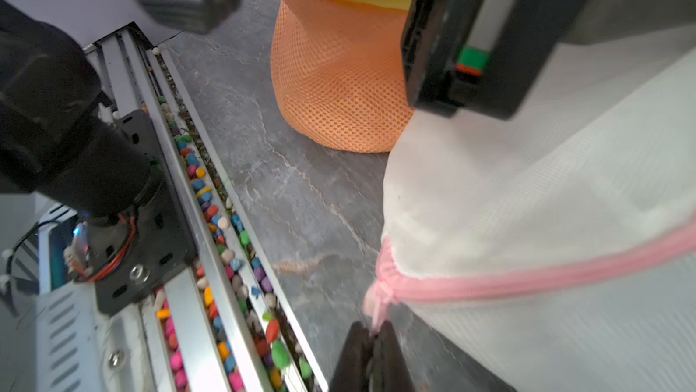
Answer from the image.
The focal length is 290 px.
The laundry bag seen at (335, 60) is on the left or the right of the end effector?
Left

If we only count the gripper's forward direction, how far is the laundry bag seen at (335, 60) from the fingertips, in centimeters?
Around 12.1 centimeters

